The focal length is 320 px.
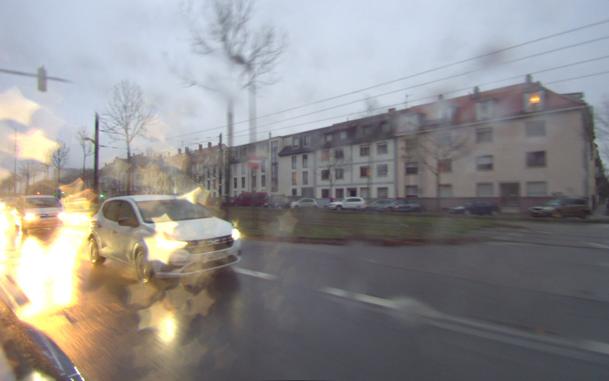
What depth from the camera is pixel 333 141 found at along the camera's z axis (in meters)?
51.4

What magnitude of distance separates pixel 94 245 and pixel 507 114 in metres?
38.5

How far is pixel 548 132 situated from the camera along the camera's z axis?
3110 centimetres

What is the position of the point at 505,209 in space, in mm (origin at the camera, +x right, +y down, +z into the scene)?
(22207, 2110, 34164)

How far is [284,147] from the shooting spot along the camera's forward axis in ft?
37.9

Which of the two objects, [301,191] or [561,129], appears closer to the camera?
[561,129]

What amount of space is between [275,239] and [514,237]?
7567 millimetres

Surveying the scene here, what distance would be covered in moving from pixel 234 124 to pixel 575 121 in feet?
111

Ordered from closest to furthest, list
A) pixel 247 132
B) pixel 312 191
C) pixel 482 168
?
pixel 247 132 → pixel 482 168 → pixel 312 191

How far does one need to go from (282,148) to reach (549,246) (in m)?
8.34

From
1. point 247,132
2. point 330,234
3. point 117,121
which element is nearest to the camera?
point 330,234

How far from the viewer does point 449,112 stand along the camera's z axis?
909 centimetres

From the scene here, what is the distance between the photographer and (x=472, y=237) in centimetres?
1010

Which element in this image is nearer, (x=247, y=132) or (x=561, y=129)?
(x=247, y=132)

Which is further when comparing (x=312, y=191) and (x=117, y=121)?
(x=312, y=191)

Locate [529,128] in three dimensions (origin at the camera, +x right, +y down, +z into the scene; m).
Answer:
(25.84, -6.71, 35.62)

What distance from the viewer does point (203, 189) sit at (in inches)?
3098

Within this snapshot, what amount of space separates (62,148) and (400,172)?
4394cm

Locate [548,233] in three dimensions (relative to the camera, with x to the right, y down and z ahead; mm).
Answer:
(8609, 1492, 10969)

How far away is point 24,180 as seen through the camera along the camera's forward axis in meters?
67.6

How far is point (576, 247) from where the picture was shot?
7949 mm

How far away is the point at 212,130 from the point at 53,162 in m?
40.3

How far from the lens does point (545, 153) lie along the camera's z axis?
31.2 m
